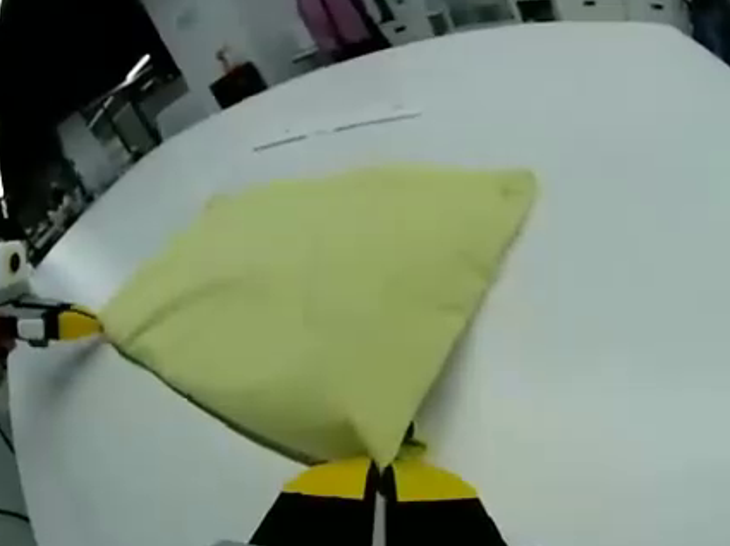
[request] Can you see whether pixel x=248, y=229 or pixel x=318, y=129 is farther from the camera?
[reply] pixel x=318, y=129
[request] farther from camera: pixel x=638, y=217 than pixel x=617, y=74?
[reply] nope
[request] What's the camera's distance to pixel x=241, y=280? No need to be exact.
[reply] 244 millimetres
